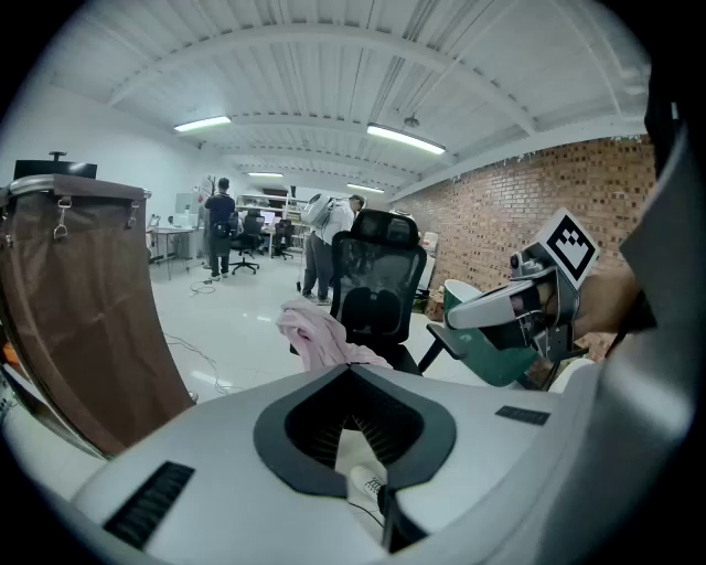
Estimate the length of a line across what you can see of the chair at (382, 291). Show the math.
Physical size ≈ 42.2 cm
Edges: (334, 289), (414, 293)
Size in the image = √((414 - 334)² + (293 - 289)²) = 80 px
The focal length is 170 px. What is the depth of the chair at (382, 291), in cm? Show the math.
Distance from the camera = focal length · physical size / size in the image = 170 · 42.2 / 80 = 89.7 cm
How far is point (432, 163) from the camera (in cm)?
319.3
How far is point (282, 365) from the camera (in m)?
1.122
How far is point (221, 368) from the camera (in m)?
0.918
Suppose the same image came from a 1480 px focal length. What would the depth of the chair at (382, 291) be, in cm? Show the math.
Distance from the camera = focal length · physical size / size in the image = 1480 · 42.2 / 80 = 780.7 cm
